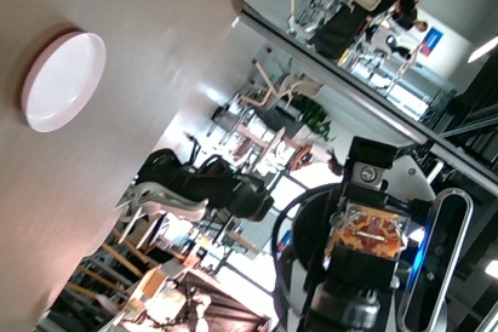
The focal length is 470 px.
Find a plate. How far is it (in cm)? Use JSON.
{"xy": [63, 78], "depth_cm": 77.2}
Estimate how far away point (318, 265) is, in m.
0.381
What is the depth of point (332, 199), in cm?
38.9
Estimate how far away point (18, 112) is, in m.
0.736
